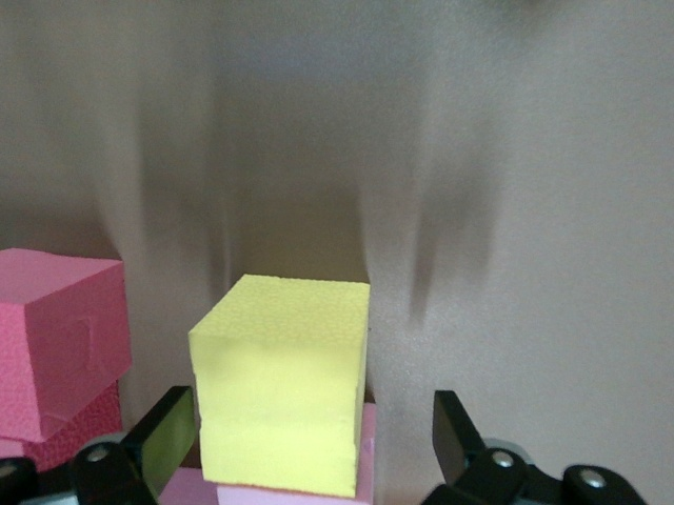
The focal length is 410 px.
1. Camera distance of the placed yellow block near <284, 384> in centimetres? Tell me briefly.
The camera sees the placed yellow block near <284, 384> at a depth of 14 cm.
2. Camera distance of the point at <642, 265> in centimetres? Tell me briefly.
The camera sees the point at <642, 265> at a depth of 17 cm.
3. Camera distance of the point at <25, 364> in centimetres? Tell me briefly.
The camera sees the point at <25, 364> at a depth of 15 cm.
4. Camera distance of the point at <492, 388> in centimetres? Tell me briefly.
The camera sees the point at <492, 388> at a depth of 20 cm.
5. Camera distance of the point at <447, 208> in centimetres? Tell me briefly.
The camera sees the point at <447, 208> at a depth of 18 cm.
